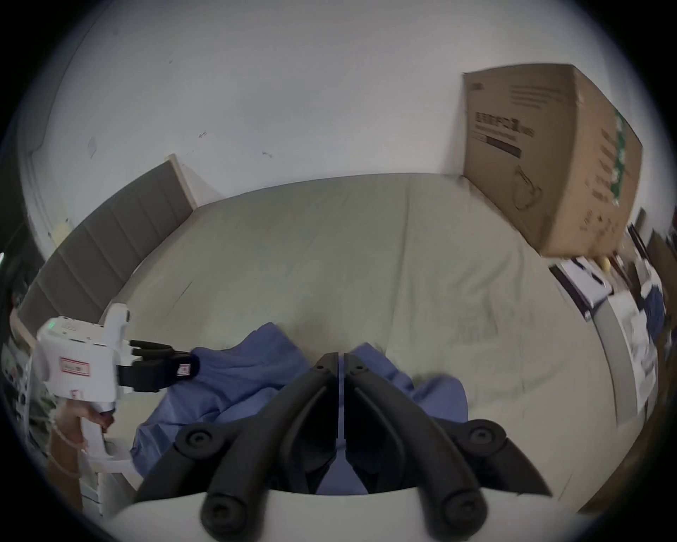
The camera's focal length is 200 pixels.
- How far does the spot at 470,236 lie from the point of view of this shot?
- Around 42.0 cm.
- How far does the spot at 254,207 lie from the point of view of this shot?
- Around 72.7 cm.
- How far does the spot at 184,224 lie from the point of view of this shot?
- Around 80.7 cm.
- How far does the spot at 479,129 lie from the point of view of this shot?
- Around 52.5 cm.
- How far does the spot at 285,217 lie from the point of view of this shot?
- Around 60.8 cm.
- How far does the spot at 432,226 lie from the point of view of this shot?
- Around 46.4 cm.
